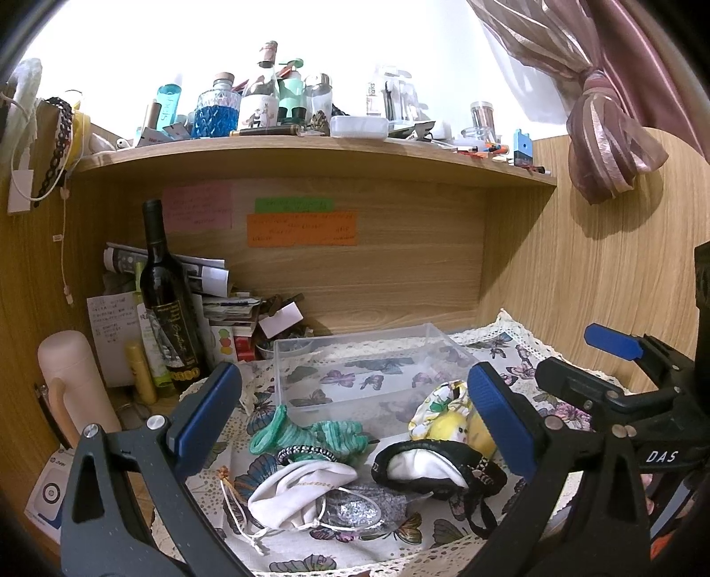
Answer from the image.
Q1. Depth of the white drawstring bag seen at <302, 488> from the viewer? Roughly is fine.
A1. ~17 centimetres

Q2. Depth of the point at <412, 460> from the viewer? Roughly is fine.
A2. ~21 centimetres

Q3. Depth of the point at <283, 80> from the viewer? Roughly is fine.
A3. ~35 centimetres

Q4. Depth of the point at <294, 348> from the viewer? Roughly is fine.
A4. ~41 centimetres

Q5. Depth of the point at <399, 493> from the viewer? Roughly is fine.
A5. ~18 centimetres

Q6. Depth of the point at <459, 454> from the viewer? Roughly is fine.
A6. ~19 centimetres

